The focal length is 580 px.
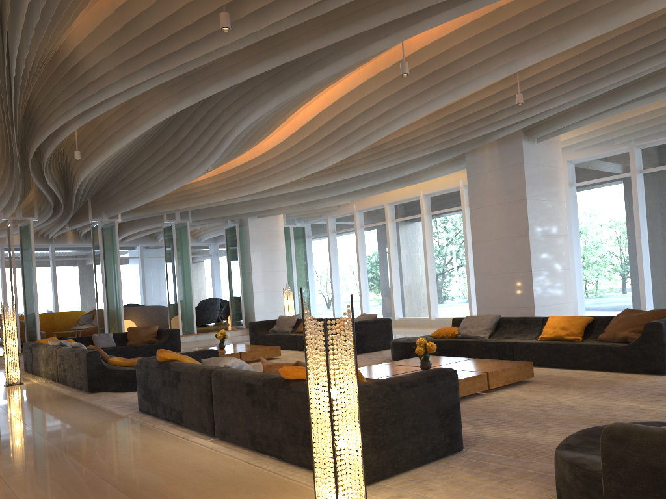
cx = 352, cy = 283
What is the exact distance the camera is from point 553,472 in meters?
3.38

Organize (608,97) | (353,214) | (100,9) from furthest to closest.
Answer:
(353,214)
(608,97)
(100,9)

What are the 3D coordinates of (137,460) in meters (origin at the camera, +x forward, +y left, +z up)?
(4.34, 1.62, -1.34)

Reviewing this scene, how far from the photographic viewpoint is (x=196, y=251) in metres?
24.4

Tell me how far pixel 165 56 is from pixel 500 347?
5334mm

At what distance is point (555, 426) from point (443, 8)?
12.2ft

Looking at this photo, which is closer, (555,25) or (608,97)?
(555,25)

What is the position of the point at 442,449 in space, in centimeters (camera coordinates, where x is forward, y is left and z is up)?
(375, -58, -109)

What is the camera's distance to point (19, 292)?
2016cm

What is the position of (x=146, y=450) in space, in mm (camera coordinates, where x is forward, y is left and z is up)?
(4604, 1647, -1341)

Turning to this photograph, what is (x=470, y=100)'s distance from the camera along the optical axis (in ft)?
28.7

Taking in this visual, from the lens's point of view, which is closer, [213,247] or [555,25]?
[555,25]

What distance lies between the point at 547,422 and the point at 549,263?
20.6ft

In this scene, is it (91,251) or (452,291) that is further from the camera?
(91,251)

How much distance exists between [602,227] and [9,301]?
18.9m

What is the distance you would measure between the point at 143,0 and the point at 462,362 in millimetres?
4927

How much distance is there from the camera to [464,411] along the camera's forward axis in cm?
511

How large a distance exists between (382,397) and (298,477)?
2.49 feet

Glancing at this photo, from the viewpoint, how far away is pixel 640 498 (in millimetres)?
2044

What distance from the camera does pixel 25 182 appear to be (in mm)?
12469

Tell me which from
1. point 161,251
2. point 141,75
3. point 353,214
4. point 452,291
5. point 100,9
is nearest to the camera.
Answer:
point 100,9

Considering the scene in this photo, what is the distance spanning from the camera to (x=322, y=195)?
1458cm

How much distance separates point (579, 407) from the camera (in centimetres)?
495
